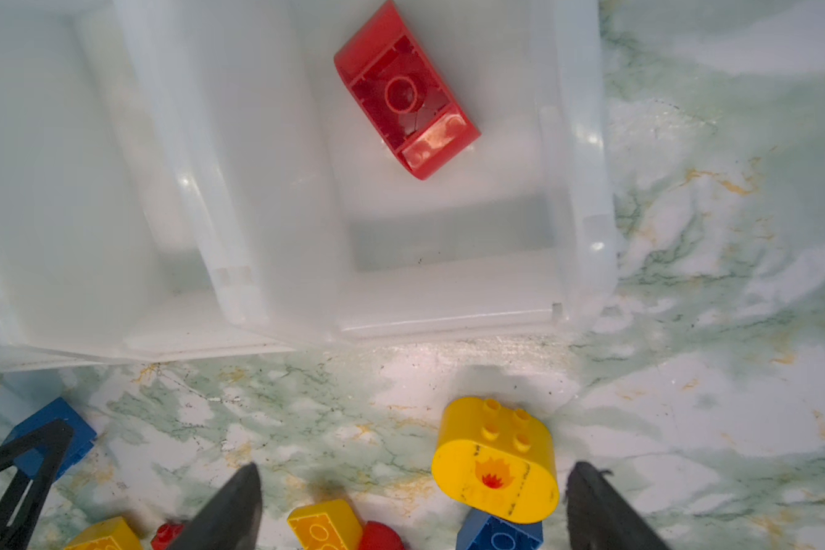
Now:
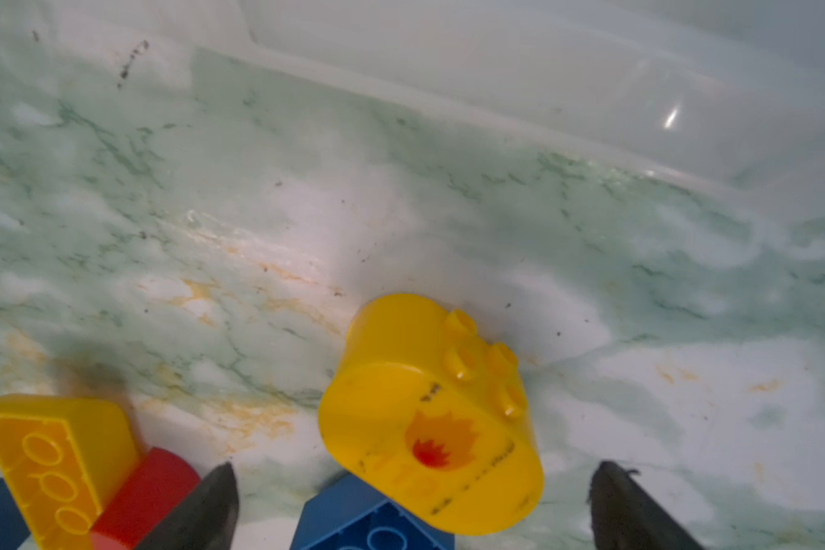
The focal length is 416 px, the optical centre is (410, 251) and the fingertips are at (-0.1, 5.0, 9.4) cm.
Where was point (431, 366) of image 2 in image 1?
[473, 436]
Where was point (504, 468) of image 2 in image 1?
[531, 478]
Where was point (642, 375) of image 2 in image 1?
[610, 400]
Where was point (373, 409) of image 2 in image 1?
[455, 466]
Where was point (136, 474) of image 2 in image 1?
[364, 538]
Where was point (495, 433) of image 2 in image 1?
[516, 462]
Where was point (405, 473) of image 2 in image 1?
[485, 495]
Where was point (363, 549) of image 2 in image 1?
out of view
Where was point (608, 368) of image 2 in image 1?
[588, 403]
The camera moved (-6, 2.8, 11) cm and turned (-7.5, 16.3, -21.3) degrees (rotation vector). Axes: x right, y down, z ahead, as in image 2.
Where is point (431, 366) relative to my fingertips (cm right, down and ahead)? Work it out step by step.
Same point in image 1: (473, 436)
Lens distortion: small
With the camera's turn undone = (473, 436) rotated by (7.5, -16.3, 21.3) degrees = (296, 366)
Shift in x = 296 − 431 = -135 px
Pixels from centre = 296 − 410 = -114 px
Depth = (focal length × move right − pixels from centre × move ahead) / shift = (416 × (-6) − (-114) × 11) / (-135) = (-2496 − (-1254)) / (-135) = -1242 / (-135) = 9.2 cm
Right of the camera ≈ 0.5 cm
Down from the camera ≈ 2.4 cm
Offset = (right, down, depth) − fingertips = (0.5, 2.4, 9.2) − (-0.1, 5.0, 9.4) = (0.6, -2.6, -0.2) cm
Between the fingers? no
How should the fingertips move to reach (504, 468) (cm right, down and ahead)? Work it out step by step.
Same point in image 1: (531, 478)
Lens distortion: small
With the camera's turn undone = (531, 478) rotated by (7.5, -16.3, 21.3) degrees = (335, 415)
Shift in x = 335 − 504 = -169 px
Pixels from centre = 335 − 410 = -75 px
Depth = (focal length × move right − pixels from centre × move ahead) / shift = (416 × (-6) − (-75) × 11) / (-169) = (-2496 − (-825)) / (-169) = -1671 / (-169) = 9.9 cm
Right of the camera ≈ 2.2 cm
Down from the camera ≈ 4.9 cm
Offset = (right, down, depth) − fingertips = (2.2, 4.9, 9.9) − (-0.1, 5.0, 9.4) = (2.3, -0.1, 0.5) cm
Between the fingers? maybe
